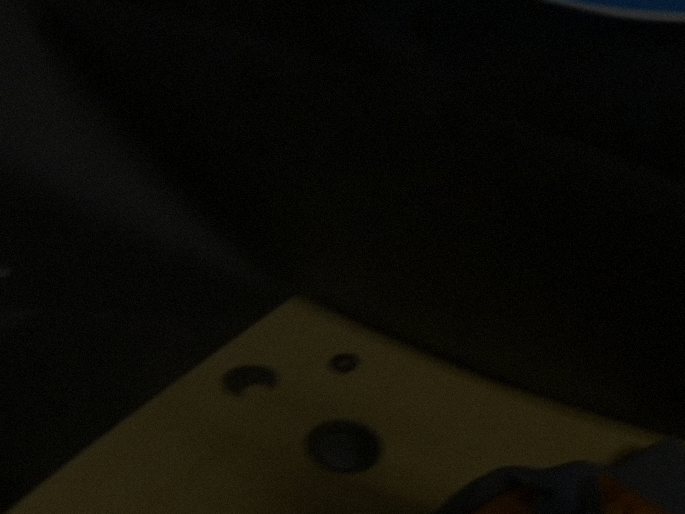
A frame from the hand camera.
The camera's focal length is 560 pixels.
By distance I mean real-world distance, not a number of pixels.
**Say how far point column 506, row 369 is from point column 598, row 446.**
10.6 centimetres

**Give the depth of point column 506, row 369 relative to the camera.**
40.2 centimetres

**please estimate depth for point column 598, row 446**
38.0 centimetres

